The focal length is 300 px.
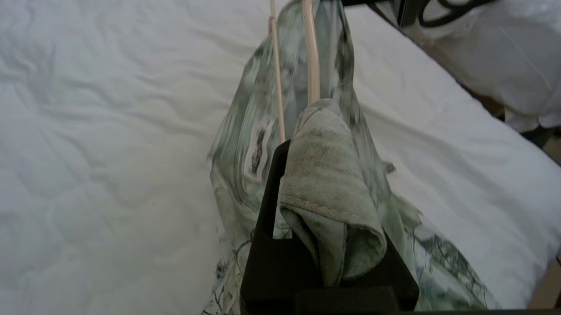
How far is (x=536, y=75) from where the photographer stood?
0.84m

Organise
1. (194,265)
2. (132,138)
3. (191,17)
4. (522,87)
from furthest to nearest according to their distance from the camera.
(522,87), (191,17), (132,138), (194,265)

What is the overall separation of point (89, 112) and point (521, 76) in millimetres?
1078

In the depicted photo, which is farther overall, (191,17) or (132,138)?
(191,17)

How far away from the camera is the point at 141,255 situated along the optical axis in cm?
30.1

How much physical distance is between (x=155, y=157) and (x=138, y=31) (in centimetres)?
22.1

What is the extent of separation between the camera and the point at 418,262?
0.34 m

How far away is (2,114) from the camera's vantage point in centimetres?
35.5

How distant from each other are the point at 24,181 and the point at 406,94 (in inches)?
20.56

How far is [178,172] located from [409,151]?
31.2 cm

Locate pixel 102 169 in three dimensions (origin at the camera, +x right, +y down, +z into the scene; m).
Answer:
(-0.207, 0.014, 0.340)

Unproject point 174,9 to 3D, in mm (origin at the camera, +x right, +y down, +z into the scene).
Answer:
(-173, -241, 483)

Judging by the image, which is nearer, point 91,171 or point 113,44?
point 91,171

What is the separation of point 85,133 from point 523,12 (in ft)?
3.30

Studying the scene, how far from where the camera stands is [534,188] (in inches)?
17.25

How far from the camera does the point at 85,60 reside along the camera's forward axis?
40.7cm

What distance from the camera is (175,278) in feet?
0.97

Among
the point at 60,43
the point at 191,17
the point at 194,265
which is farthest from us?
the point at 191,17

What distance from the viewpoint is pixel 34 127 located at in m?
0.35

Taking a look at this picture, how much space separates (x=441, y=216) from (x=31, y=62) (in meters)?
0.58

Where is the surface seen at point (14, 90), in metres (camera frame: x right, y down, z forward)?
(-0.340, -0.085, 0.375)

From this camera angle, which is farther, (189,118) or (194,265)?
(189,118)

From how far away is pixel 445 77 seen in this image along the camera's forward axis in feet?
1.70
